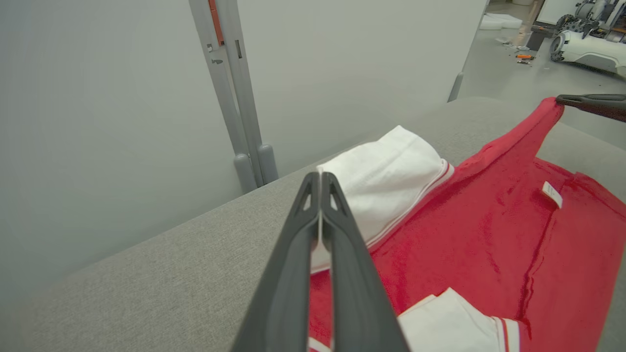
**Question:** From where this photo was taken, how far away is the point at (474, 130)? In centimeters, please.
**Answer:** 49 centimeters

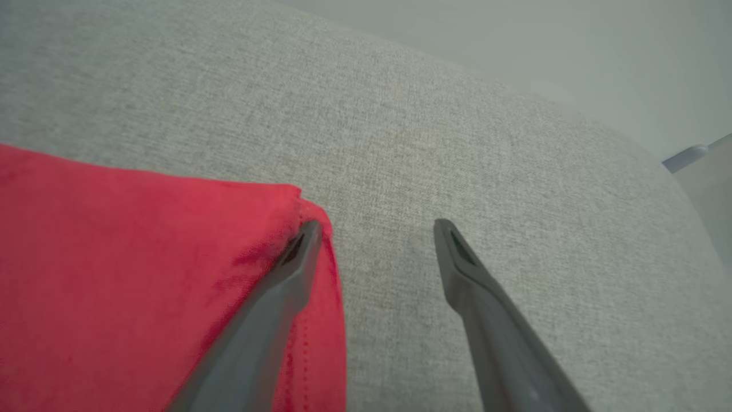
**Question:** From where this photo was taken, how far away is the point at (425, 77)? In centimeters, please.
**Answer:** 17 centimeters

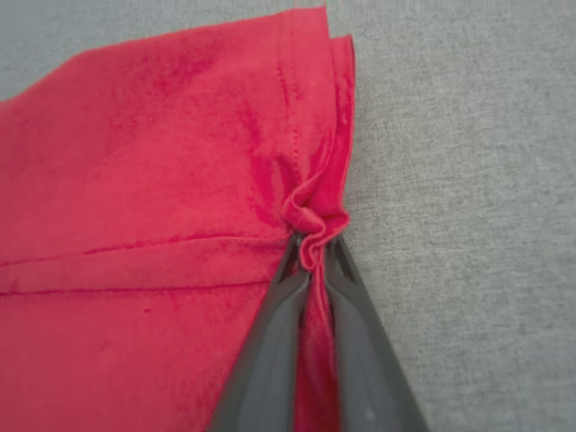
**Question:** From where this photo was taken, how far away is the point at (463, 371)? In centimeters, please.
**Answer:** 8 centimeters

